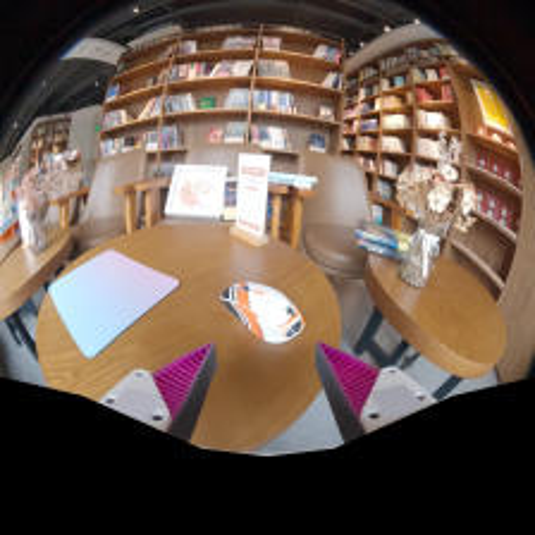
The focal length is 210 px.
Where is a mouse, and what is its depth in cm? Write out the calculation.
Location: (263, 311)
Edges: (247, 326), (280, 292)
Apparent span = √((280 − 247)² + (326 − 292)²) = 47 px
Real span ≈ 6.3 cm
Distance from the camera = focal length × real span ÷ apparent span = 210 × 6.3 ÷ 47 = 28.1 cm
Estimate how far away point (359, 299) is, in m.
1.34
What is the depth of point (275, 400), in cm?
18.2
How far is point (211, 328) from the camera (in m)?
0.26
